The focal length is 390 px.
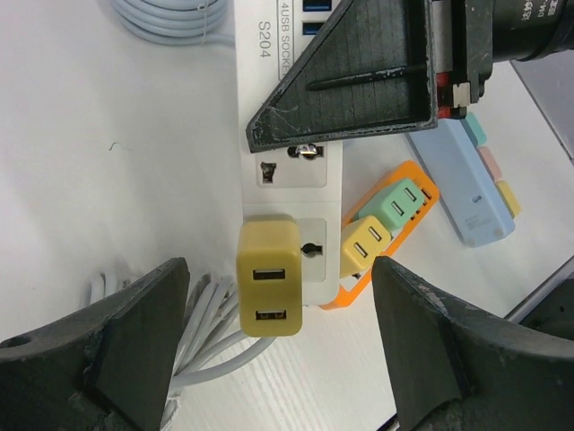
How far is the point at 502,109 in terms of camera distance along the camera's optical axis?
48.2 cm

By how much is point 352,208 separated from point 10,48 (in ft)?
1.022

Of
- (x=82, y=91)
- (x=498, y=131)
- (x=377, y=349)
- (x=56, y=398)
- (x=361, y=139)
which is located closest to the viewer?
(x=56, y=398)

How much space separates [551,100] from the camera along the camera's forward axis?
1.821 ft

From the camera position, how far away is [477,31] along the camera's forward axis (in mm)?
147

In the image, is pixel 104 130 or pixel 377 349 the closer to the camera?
pixel 104 130

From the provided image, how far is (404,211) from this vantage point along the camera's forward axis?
0.966ft

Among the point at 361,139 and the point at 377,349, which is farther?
the point at 361,139

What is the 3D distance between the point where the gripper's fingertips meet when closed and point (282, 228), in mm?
24

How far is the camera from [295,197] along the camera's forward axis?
7.21 inches

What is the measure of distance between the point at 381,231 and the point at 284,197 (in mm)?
123

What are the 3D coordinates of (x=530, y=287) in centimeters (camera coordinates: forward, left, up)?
(41.9, -26.5, -7.9)

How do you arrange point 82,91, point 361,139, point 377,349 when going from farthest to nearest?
point 361,139 → point 377,349 → point 82,91

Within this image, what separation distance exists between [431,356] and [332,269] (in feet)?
0.347

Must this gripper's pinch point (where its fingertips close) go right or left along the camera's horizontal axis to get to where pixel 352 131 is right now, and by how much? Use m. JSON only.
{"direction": "right", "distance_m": 0.030}

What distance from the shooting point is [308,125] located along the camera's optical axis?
0.166 meters

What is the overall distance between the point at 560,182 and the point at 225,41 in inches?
17.12

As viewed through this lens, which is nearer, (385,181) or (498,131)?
(385,181)

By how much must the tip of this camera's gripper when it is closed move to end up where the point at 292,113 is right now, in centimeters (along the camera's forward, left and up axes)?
(1.5, -0.5, 6.2)

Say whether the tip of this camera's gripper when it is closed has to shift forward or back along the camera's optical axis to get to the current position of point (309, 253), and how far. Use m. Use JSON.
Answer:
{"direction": "forward", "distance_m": 0.042}

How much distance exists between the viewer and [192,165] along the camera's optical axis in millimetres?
326

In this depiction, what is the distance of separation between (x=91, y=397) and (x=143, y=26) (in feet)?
1.077

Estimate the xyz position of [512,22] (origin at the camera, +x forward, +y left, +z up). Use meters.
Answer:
(0.156, -0.091, 0.078)

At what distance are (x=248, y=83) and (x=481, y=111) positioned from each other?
0.394 m

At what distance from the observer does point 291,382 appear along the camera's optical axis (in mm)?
307

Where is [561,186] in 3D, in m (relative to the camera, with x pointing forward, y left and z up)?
(0.483, -0.344, 0.036)

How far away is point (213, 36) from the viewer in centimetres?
36.0
